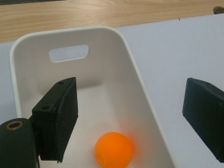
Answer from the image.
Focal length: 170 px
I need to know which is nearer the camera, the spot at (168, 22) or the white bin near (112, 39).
The white bin near (112, 39)
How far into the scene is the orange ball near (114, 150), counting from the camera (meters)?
0.179 m
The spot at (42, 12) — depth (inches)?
12.5 in
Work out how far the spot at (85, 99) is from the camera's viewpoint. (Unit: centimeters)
23.2 cm
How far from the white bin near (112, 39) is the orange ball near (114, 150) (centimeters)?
11.3 cm
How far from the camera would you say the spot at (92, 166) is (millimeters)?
199 mm
